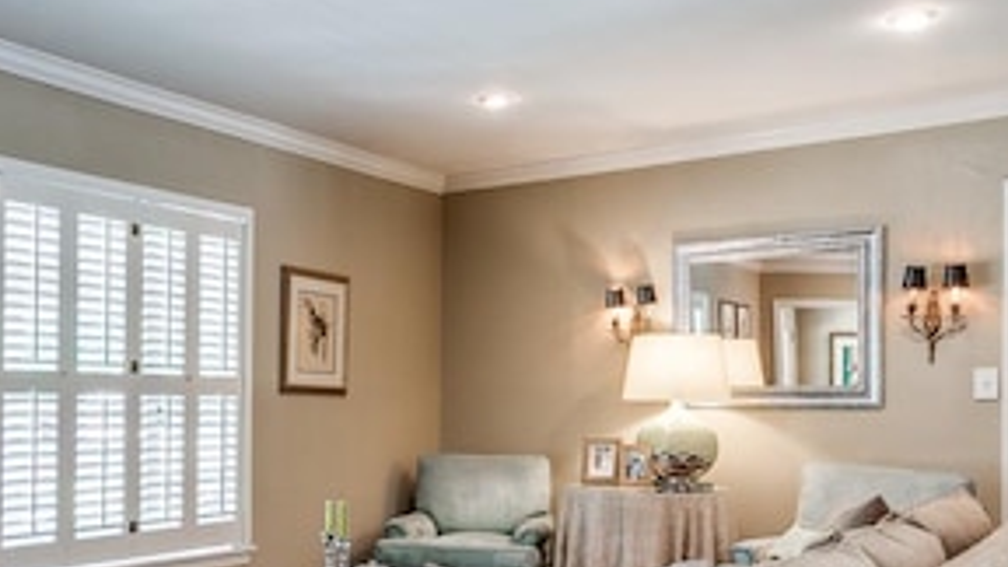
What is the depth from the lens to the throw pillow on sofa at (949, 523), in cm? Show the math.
Edge pixels: (916, 527), (971, 494)
Physical span parallel to the image plane ≈ 17.1 cm
Span in the image = sqrt((971 - 916)^2 + (527 - 494)^2) = 64 px
Focal length ≈ 1090 px
Depth = focal length * physical span / span in the image = 1090 * 17.1 / 64 = 291.2 cm
